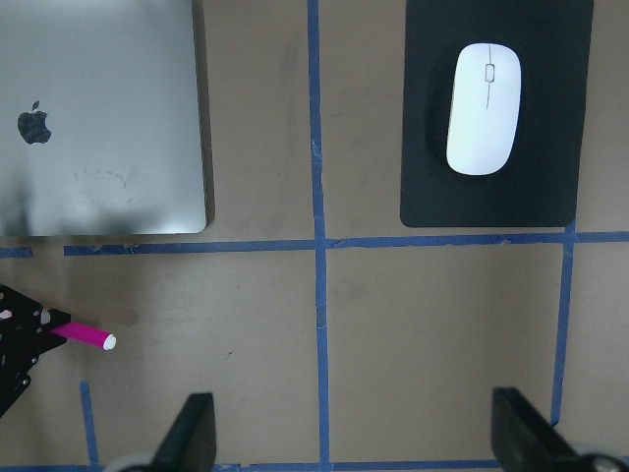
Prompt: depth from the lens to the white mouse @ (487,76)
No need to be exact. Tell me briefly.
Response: The depth of the white mouse @ (487,76) is 39 cm.

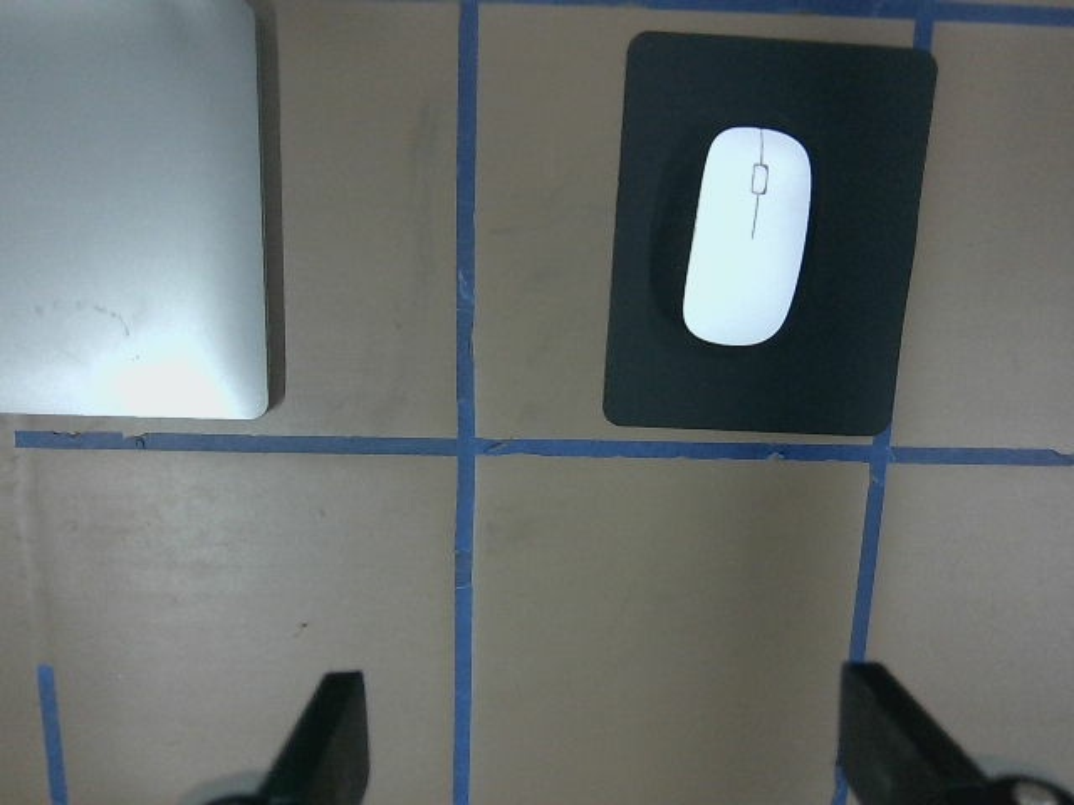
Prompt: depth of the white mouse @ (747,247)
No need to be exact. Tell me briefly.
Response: The depth of the white mouse @ (747,247) is 40 cm.

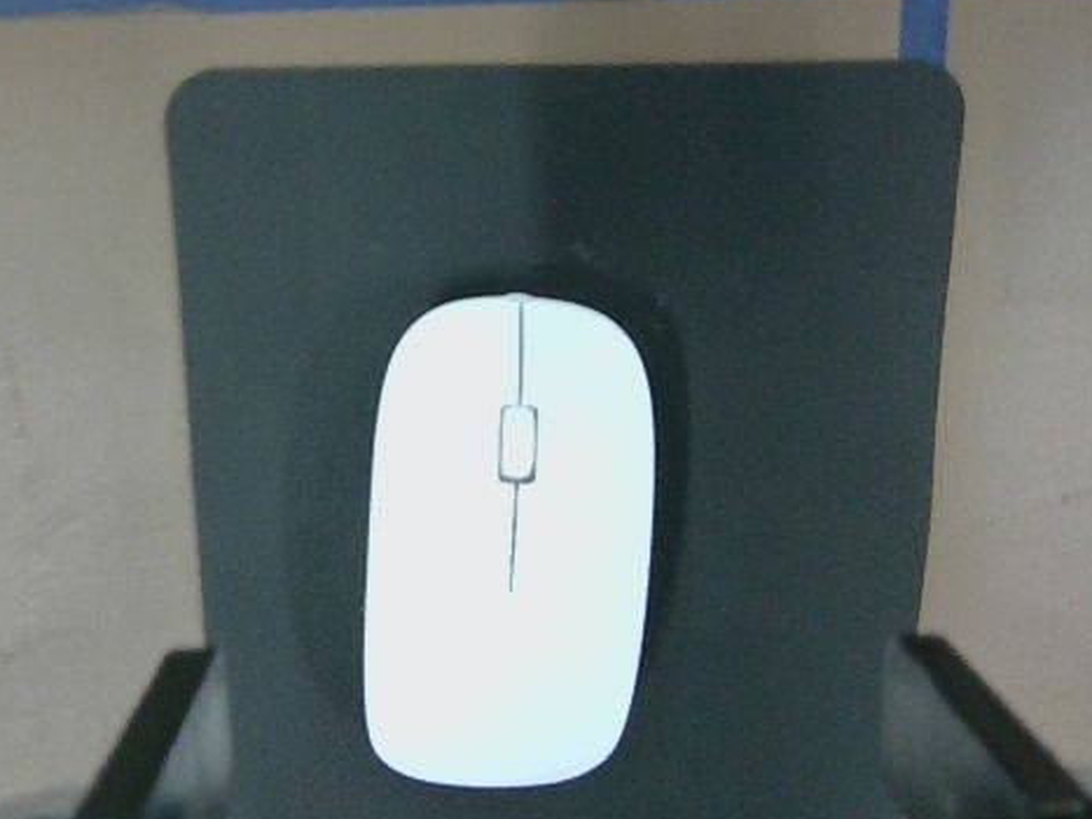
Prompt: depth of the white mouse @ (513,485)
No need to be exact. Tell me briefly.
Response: The depth of the white mouse @ (513,485) is 22 cm.

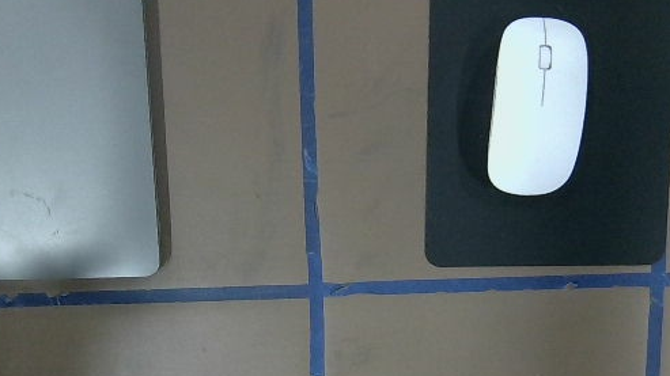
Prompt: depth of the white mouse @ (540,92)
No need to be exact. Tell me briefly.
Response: The depth of the white mouse @ (540,92) is 40 cm.

